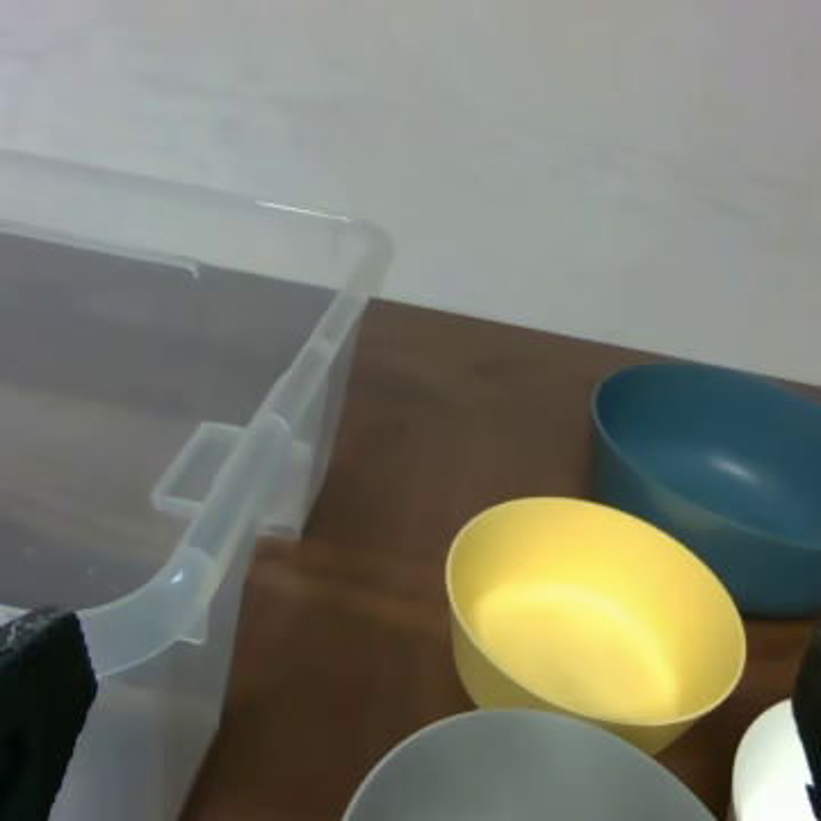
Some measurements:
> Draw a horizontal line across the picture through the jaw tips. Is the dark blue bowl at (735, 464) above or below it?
above
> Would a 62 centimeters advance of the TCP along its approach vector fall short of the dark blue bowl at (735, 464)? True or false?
false
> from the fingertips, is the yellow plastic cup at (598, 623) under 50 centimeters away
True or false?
true
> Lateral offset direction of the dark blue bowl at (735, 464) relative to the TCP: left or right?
right
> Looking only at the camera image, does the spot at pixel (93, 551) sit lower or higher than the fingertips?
higher
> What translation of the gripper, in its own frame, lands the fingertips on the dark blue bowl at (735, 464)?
right: 18.3 centimeters, then down: 14.6 centimeters, then forward: 32.4 centimeters
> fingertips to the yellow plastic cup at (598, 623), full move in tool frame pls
right: 7.6 centimeters, then down: 16.0 centimeters, then forward: 19.6 centimeters
